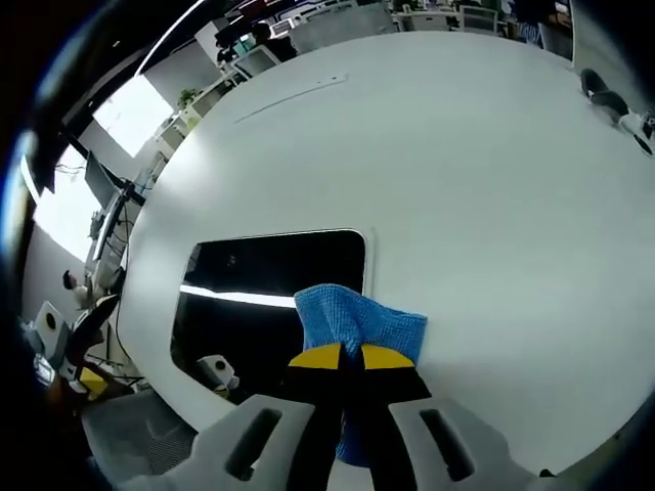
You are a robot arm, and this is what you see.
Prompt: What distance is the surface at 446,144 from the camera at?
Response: ~0.179 m

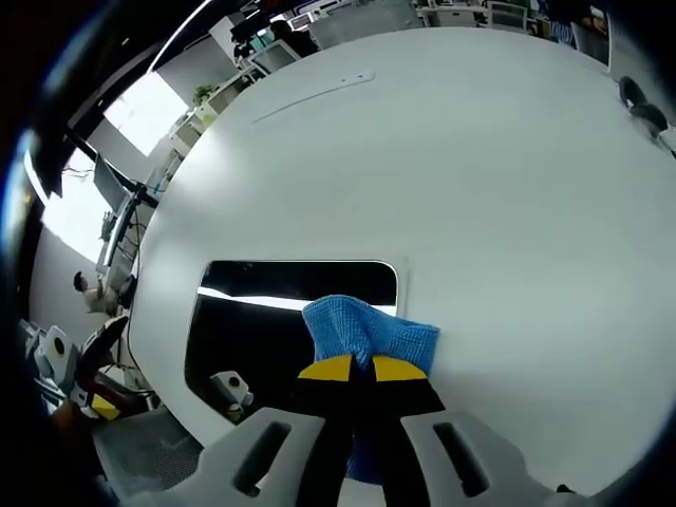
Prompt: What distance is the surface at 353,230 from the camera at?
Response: ~0.176 m

